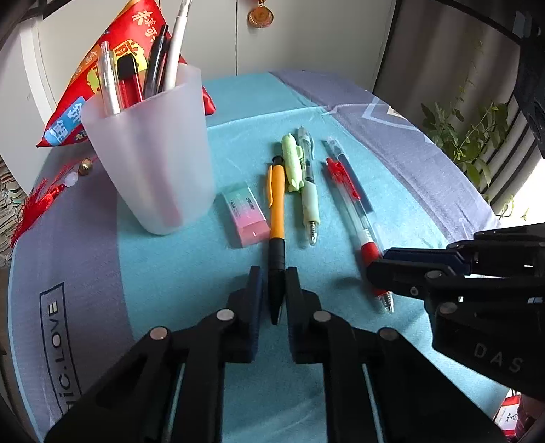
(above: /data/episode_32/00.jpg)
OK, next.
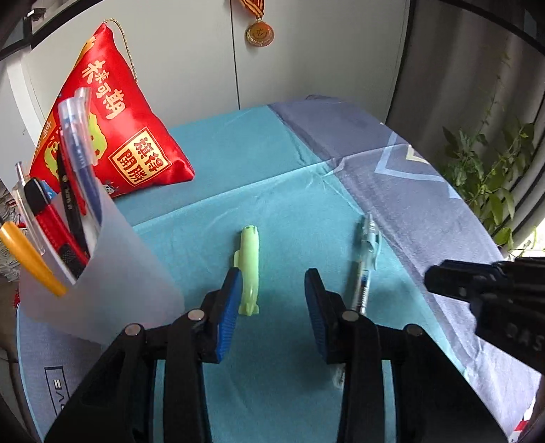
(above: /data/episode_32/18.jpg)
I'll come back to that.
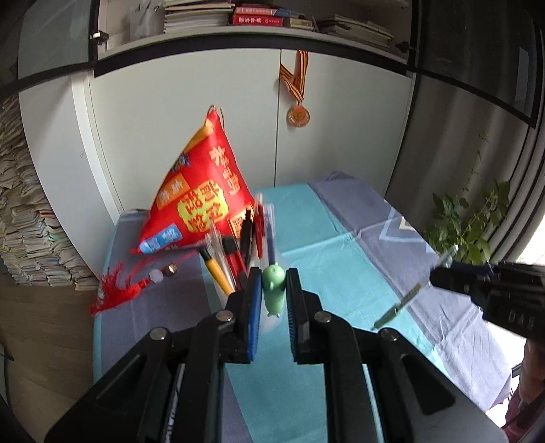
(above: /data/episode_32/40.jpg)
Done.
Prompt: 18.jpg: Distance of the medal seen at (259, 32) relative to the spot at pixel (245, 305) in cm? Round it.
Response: roughly 51 cm

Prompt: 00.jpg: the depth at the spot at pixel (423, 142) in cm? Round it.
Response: The camera is 24 cm from the spot at pixel (423, 142).

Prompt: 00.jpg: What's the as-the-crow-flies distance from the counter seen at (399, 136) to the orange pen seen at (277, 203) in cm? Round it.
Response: I get 21 cm.

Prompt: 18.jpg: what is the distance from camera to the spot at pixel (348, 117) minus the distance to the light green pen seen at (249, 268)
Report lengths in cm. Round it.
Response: About 15 cm further away.

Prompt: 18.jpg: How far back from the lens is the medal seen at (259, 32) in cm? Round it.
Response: Its depth is about 34 cm.

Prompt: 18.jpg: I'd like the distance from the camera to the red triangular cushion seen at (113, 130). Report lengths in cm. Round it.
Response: I'd estimate 13 cm.

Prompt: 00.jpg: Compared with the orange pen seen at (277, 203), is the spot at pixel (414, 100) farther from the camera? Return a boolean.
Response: true

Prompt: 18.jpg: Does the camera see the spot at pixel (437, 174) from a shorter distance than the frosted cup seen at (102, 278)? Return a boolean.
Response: false

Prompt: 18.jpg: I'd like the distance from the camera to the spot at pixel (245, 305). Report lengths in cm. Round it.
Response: Maybe 13 cm.

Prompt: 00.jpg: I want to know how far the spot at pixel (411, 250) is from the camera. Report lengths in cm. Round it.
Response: It's 11 cm away.

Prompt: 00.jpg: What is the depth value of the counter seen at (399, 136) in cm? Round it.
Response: I'd estimate 24 cm.

